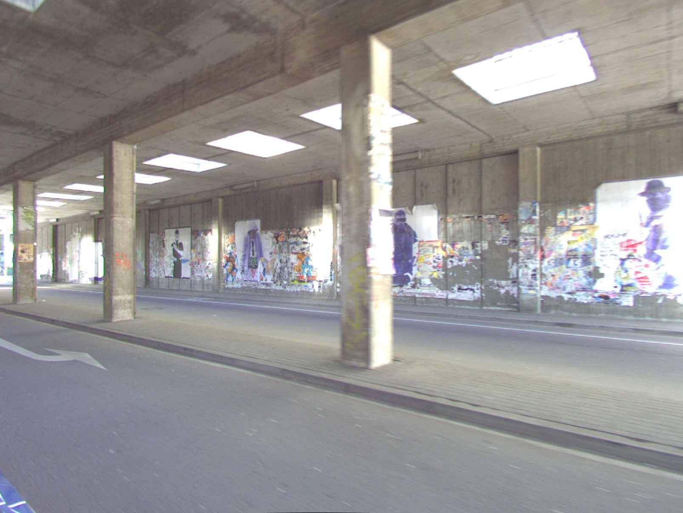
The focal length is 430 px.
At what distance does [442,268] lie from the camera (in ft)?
45.0

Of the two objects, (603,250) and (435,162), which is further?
(435,162)

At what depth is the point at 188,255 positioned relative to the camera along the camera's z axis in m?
22.3

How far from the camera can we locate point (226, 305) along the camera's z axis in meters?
16.1

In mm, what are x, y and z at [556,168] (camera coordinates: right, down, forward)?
(5734, -2297, 11731)

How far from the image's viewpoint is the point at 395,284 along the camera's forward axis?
18.6 feet

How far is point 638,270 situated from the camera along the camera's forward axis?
10.6 metres

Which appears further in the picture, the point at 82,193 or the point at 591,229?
the point at 82,193

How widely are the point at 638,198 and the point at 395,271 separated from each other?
834 cm

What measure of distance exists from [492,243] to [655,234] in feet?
12.4

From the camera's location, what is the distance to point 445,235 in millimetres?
13665

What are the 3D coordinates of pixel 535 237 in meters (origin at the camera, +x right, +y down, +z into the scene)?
(5.26, -0.50, 11.85)

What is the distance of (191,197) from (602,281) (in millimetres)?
18222

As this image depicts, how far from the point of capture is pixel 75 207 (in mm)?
25063

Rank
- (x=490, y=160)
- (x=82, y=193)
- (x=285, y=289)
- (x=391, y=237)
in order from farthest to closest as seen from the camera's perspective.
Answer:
(x=82, y=193)
(x=285, y=289)
(x=490, y=160)
(x=391, y=237)

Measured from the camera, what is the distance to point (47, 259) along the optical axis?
35054mm

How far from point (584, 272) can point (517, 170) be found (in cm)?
321

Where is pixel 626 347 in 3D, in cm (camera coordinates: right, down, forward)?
(503, 156, 780)

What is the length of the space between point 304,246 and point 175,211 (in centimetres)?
995

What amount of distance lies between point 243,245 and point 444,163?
10.1 meters

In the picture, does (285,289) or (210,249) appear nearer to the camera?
(285,289)

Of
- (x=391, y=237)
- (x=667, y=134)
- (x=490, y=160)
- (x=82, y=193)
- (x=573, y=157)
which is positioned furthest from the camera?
(x=82, y=193)

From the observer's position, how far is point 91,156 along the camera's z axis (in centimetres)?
1079
